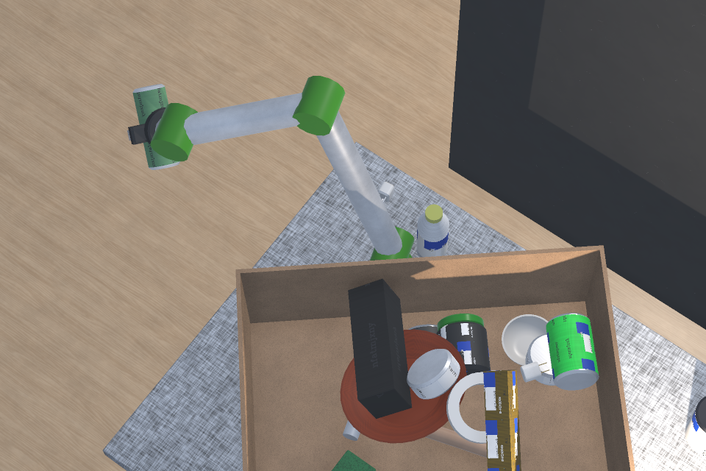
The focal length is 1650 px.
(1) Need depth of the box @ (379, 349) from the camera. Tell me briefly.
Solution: Estimated at 2.65 meters.
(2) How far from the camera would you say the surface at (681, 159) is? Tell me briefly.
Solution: Close to 3.07 meters.
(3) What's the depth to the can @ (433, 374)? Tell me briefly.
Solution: Estimated at 2.62 meters.
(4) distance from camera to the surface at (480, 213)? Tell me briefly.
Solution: 3.69 meters or so.
